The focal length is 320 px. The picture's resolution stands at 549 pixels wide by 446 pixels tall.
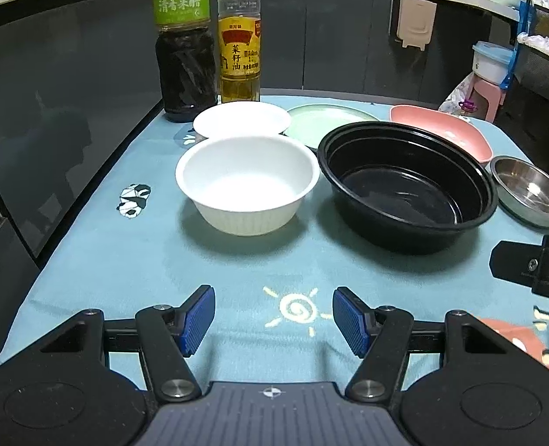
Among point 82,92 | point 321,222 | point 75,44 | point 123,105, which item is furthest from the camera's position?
point 123,105

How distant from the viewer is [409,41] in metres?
1.325

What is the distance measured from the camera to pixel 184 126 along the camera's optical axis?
416mm

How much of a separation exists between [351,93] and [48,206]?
1.644 m

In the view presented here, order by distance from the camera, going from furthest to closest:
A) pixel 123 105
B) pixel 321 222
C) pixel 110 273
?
pixel 123 105, pixel 321 222, pixel 110 273

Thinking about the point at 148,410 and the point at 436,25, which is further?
the point at 436,25

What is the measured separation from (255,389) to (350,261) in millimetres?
195

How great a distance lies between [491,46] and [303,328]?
55.31 inches

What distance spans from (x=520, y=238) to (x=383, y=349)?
0.962 feet

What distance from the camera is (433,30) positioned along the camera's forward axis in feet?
4.389

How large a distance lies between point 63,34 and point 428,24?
1.545 m

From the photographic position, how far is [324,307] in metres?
0.214

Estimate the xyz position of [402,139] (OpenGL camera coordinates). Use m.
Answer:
(0.138, 0.089, -0.324)

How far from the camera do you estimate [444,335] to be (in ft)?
0.271

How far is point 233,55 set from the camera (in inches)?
14.33

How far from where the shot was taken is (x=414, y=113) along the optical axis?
16.37 inches

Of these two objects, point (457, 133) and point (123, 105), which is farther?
point (123, 105)

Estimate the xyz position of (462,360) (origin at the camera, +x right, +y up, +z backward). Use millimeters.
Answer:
(45, -33, -64)

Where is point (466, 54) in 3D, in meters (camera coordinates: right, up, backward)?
(1.056, 0.916, -1.382)

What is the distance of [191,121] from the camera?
0.425 meters

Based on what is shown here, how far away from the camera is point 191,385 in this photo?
62mm

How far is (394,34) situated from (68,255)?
1700 mm

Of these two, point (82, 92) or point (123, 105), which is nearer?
point (82, 92)
